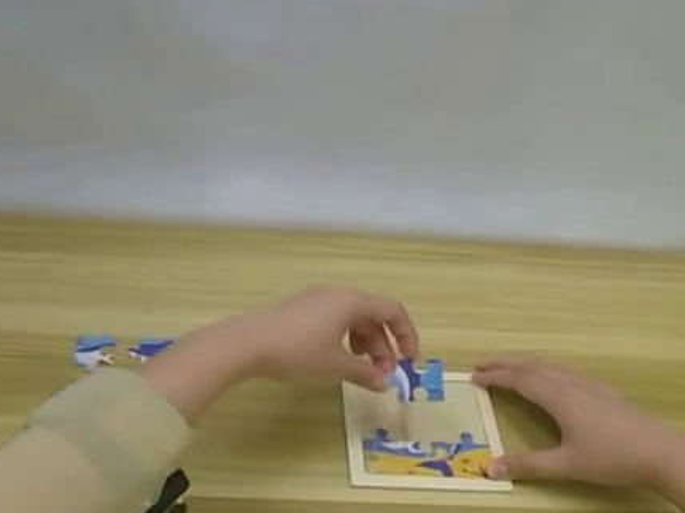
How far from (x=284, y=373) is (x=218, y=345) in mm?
49

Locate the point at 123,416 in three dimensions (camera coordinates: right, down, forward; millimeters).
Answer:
(-107, 87, 387)

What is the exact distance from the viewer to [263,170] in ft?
2.351

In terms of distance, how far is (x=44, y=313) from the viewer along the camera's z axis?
627mm

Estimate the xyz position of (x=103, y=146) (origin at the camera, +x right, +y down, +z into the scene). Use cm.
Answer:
(-20.8, -10.6, 68.9)

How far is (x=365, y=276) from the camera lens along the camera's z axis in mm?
689

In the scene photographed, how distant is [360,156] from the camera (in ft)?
2.356

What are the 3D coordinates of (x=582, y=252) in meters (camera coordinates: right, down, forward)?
(0.216, -0.005, 0.759)

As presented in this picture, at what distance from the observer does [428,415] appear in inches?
23.54

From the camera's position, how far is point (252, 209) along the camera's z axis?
0.734m

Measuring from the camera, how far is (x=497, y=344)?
651 millimetres

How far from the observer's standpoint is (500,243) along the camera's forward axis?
0.744 meters

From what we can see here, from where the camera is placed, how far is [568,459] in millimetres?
542
